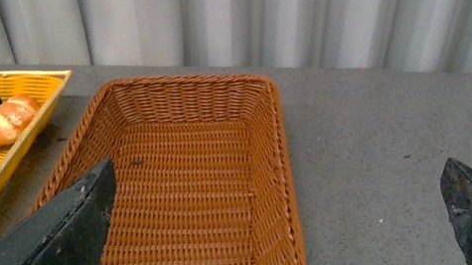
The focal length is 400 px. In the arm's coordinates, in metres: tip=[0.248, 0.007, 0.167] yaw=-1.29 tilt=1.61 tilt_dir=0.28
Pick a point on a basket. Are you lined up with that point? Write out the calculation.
Basket: pixel (205, 238)
Where the gripper would land if it went straight down: below the picture
Offset right in the picture ≈ -0.047 m
Offset up in the picture ≈ 0.196 m
Picture right, in the arm's axes = (cos(yaw), sin(yaw)) = (cos(-1.29), sin(-1.29)) = (0.277, -0.961)
Picture up, in the arm's axes = (-sin(yaw), cos(yaw)) = (0.961, 0.277)
Move = offset right × picture right + offset up × picture up = -0.047 × (0.277, -0.961) + 0.196 × (0.961, 0.277) = (0.175, 0.099) m
New position = tip + move = (0.248, 0.007) + (0.175, 0.099) = (0.423, 0.106) m
Distance to move = √(0.175² + 0.099²) = 0.201 m
Lined up (within 0.02 m)? 0.201 ≥ 0.02, so no
